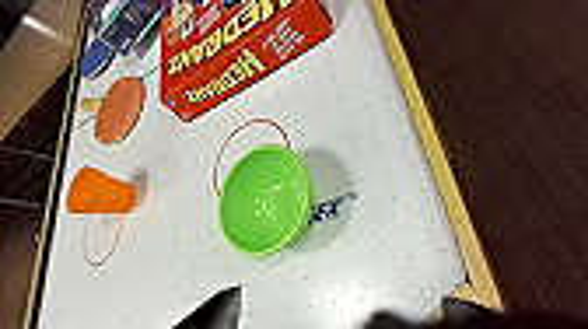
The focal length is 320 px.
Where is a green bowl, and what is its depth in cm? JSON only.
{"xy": [264, 201], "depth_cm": 34.6}
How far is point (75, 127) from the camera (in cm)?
78.1
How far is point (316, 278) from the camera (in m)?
0.290
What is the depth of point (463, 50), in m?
1.035
